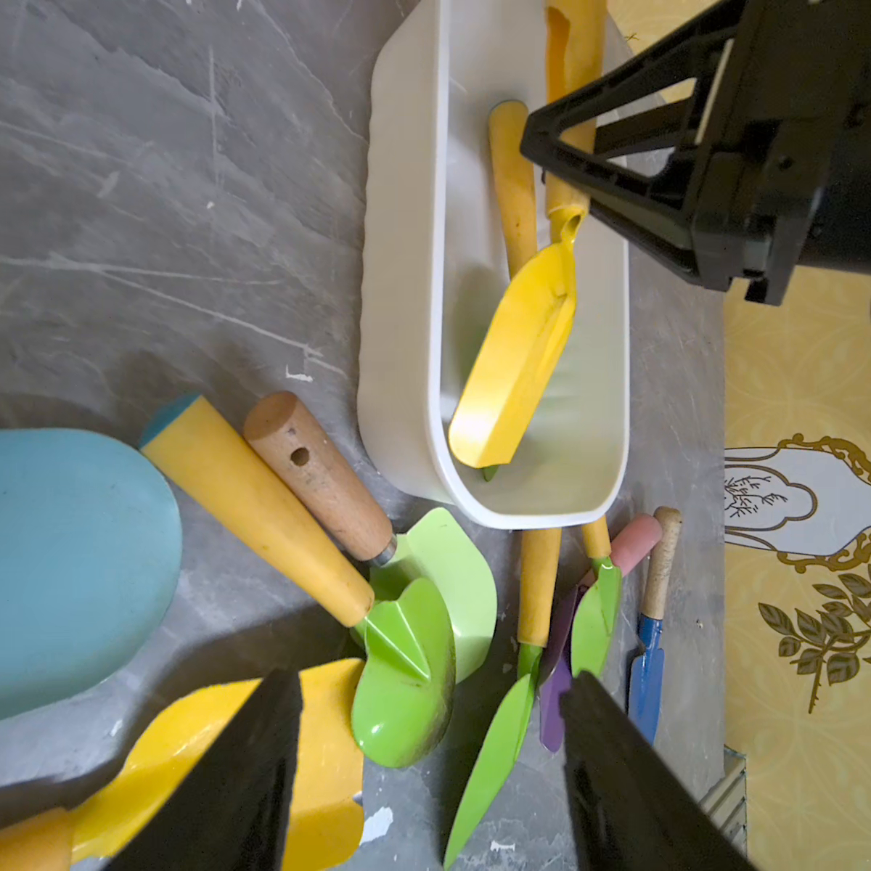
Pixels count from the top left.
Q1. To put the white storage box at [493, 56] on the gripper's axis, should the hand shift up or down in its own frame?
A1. It's up in the gripper's frame.

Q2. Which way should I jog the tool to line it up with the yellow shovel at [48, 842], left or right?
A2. Looks like left.

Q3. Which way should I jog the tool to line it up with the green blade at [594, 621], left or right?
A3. Looks like right.

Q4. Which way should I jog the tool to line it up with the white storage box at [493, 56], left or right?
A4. Looks like right.

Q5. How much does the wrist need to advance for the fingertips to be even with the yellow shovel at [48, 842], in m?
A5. 0.007 m more.

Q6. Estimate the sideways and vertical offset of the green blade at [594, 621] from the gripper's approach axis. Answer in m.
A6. You'd move 0.121 m to the right and 0.178 m down.

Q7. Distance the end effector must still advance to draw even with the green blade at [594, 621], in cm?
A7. About 17.9 cm.

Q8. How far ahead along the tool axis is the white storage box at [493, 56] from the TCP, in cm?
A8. 25.9 cm or so.

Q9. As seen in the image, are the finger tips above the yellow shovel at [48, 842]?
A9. Yes.

